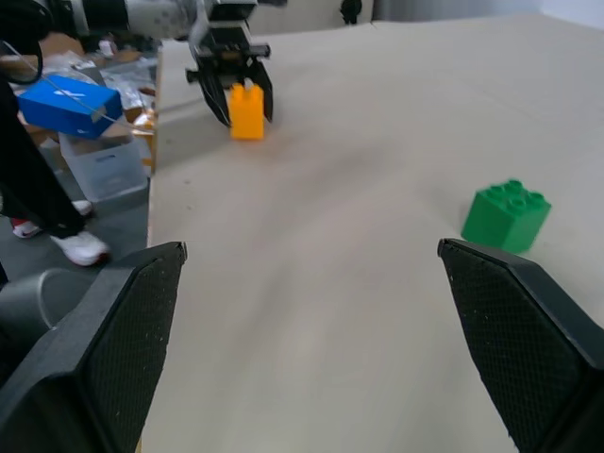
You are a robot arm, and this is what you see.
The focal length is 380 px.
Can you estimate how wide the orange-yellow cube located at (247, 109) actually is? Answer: 0.032 m
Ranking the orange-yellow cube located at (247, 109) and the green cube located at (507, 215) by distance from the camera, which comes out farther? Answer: the orange-yellow cube
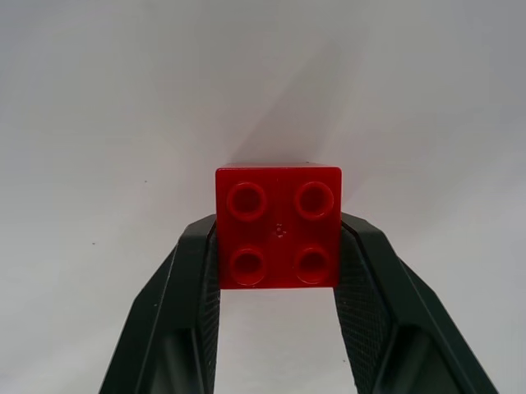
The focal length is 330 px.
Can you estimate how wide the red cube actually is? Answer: 0.031 m
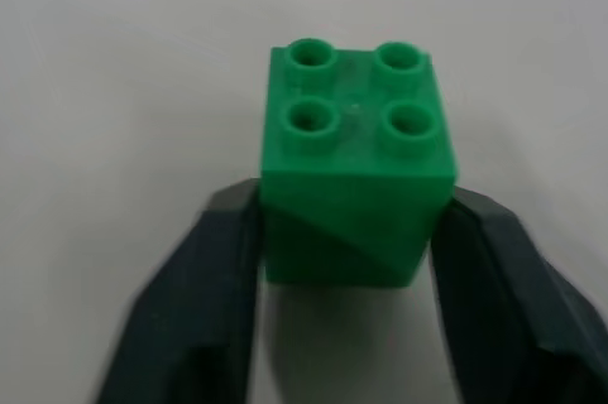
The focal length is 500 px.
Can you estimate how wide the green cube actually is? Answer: 0.032 m
